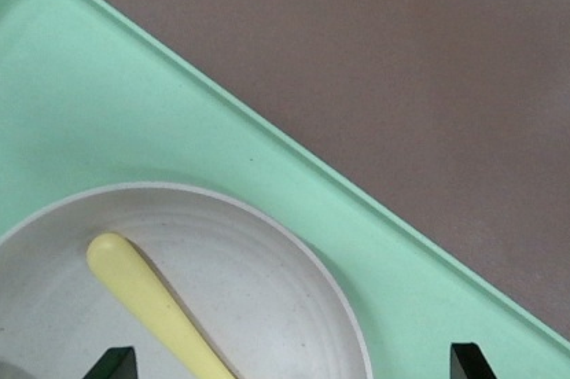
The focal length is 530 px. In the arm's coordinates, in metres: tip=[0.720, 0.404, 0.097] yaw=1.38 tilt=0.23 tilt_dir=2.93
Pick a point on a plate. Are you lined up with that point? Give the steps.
Plate: pixel (274, 284)
Where the gripper would land: (305, 308)
Gap right in the picture ≈ -0.014 m
Gap up in the picture ≈ 0.011 m
Picture right, in the arm's axes = (cos(yaw), sin(yaw)) = (cos(1.38), sin(1.38)) = (0.190, 0.982)
Picture up, in the arm's axes = (-sin(yaw), cos(yaw)) = (-0.982, 0.190)
Move = gap right × picture right + gap up × picture up = -0.014 × (0.190, 0.982) + 0.011 × (-0.982, 0.190) = (-0.013, -0.012) m
Goal = tip + move = (0.720, 0.404) + (-0.013, -0.012) = (0.707, 0.392) m
Length of the move = √((-0.013)² + (-0.012)²) = 0.018 m
Lined up (within 0.02 m)? 0.018 < 0.02, so yes
